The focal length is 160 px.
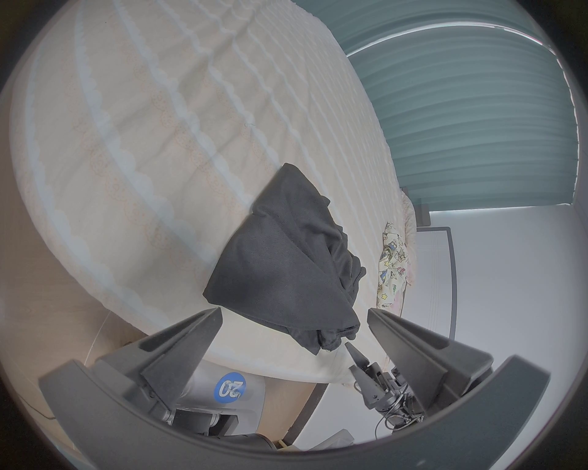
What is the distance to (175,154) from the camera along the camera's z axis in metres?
0.116

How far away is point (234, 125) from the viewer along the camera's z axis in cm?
15.9

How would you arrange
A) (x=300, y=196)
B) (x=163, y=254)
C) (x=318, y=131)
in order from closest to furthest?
(x=163, y=254), (x=300, y=196), (x=318, y=131)

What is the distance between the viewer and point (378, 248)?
0.564 meters

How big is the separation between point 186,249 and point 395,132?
1750mm

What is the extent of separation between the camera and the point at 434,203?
1.472m

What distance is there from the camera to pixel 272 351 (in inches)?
7.47

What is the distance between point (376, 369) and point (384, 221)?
1.925 ft

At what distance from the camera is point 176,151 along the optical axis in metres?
0.116

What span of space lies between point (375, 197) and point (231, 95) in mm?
574

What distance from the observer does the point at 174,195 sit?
0.118m

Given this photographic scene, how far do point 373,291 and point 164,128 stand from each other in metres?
0.647

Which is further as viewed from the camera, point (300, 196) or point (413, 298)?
point (413, 298)

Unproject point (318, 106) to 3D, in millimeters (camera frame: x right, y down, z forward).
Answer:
(57, -299, 304)

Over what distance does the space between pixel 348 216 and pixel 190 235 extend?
33.2 cm

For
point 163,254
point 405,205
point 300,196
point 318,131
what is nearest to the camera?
point 163,254

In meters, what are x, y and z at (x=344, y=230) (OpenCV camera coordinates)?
(0.114, -0.010, 0.349)

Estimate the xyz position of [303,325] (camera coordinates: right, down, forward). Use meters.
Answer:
(0.013, 0.120, 0.193)

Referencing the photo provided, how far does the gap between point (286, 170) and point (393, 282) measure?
62.5cm

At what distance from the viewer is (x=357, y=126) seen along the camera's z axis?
0.494 metres

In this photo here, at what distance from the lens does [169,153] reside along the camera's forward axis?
11.1cm

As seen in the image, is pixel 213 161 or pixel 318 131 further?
pixel 318 131
